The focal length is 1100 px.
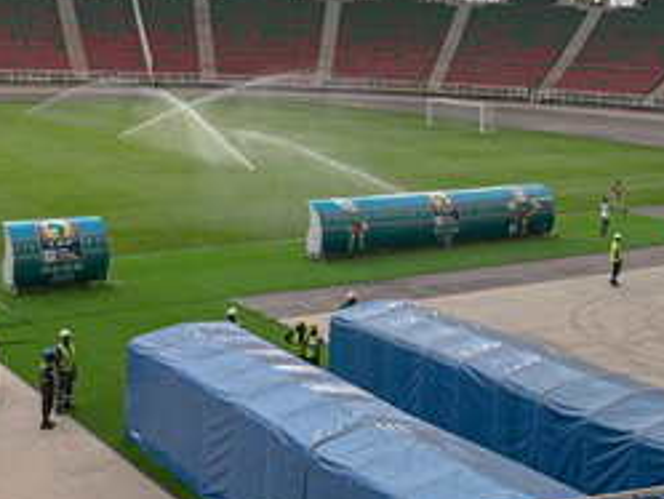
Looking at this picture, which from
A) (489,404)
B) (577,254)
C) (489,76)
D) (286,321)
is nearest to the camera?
(489,404)

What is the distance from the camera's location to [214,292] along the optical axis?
84.4 feet

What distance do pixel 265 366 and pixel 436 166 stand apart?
3025 centimetres

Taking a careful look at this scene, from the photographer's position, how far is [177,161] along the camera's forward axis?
4463 cm

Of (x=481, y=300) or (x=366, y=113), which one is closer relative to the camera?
(x=481, y=300)

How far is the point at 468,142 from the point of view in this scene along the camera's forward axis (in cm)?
5351

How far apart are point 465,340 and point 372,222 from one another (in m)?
12.5

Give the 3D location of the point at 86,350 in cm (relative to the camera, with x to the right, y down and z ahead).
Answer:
(-456, 184, 2153)

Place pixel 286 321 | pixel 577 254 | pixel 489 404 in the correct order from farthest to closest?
1. pixel 577 254
2. pixel 286 321
3. pixel 489 404

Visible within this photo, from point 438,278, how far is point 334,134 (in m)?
27.2

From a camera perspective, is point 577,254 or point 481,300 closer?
point 481,300

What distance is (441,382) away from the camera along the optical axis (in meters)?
17.0

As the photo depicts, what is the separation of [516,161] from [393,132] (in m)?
10.3

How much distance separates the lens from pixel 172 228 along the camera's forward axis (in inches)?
1276

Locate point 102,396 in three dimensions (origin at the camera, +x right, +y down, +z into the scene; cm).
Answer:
(-376, 238, 1908)

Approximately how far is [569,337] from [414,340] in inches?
240

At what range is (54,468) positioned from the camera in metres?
16.1

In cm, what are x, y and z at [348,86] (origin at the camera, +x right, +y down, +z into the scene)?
(119, -1170, 7840)

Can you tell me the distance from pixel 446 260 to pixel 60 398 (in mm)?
13996

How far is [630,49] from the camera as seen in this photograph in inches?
3023

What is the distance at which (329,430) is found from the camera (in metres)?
13.6

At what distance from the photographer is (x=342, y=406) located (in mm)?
14294

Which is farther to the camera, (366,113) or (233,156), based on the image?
(366,113)
